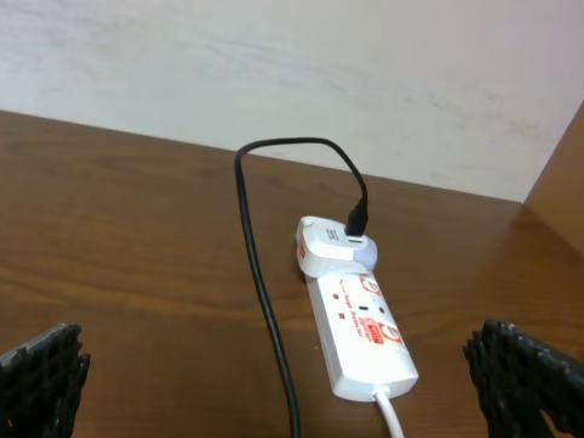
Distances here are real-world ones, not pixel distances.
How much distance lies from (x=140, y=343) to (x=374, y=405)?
6.85 inches

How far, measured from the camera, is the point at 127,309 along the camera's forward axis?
0.304m

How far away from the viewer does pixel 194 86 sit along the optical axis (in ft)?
1.826

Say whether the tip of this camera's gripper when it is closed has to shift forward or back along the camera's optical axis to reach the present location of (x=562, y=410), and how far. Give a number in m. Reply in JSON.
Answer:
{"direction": "back", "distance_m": 0.026}

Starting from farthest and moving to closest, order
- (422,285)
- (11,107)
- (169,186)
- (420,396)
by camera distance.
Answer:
1. (11,107)
2. (169,186)
3. (422,285)
4. (420,396)

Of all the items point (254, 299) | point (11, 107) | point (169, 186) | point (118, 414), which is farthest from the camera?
point (11, 107)

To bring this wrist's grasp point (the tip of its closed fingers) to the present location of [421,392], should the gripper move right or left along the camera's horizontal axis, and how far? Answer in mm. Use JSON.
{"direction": "right", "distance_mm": 105}

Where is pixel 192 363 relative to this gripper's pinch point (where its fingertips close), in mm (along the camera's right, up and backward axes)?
(-65, -69, -183)

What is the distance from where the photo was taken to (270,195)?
0.525 meters

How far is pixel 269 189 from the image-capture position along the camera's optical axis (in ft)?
1.764

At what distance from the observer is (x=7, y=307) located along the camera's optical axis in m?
0.279

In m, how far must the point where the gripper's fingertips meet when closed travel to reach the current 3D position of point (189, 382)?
0.197

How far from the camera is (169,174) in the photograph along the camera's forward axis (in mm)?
512

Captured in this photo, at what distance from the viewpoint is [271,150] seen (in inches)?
24.63

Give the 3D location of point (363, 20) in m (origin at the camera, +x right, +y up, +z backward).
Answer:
(0.096, 0.270, -0.539)

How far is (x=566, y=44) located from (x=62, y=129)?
0.741 meters

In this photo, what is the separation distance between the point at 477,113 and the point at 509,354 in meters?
0.630

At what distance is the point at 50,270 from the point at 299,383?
22.4 cm

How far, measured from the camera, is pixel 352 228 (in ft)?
1.222

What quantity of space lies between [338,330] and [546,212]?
52.9 centimetres

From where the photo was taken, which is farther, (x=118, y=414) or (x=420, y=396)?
(x=420, y=396)

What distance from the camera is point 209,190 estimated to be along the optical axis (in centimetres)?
49.8

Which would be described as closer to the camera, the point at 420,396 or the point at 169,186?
the point at 420,396

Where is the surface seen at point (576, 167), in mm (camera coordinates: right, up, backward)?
(436, 80, -630)

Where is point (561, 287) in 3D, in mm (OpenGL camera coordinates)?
(325, -83, -495)

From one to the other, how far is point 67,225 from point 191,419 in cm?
23.6
